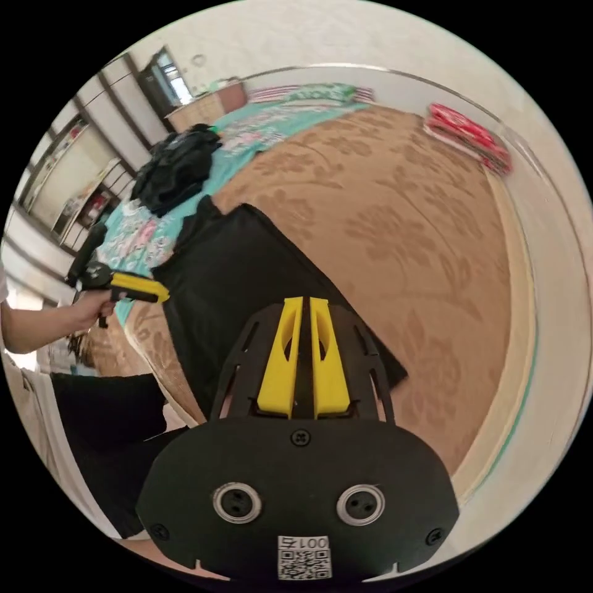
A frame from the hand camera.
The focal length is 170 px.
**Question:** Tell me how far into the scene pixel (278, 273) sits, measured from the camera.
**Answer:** 30.9cm

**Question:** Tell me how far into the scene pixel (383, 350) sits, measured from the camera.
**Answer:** 24.3cm

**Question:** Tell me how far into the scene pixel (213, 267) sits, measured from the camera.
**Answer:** 33.3cm

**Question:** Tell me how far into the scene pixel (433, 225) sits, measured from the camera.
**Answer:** 29.6cm

